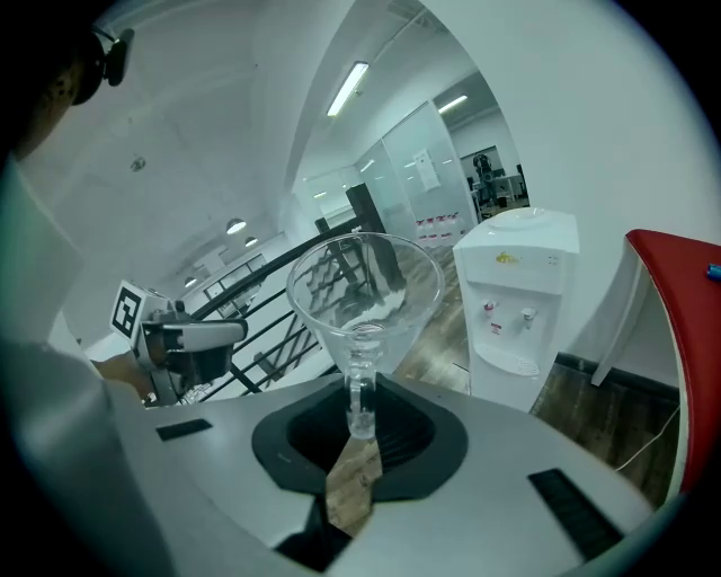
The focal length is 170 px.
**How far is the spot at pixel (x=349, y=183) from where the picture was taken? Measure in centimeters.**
387.9 centimeters.

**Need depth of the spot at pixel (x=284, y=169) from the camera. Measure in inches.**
81.4 inches.

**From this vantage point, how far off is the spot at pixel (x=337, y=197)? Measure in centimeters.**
387.9 centimeters.

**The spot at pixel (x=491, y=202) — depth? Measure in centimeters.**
355.1 centimeters.

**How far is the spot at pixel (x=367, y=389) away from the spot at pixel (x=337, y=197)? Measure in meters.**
4.491 meters.

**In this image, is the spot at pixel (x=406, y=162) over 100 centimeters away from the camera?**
Yes.

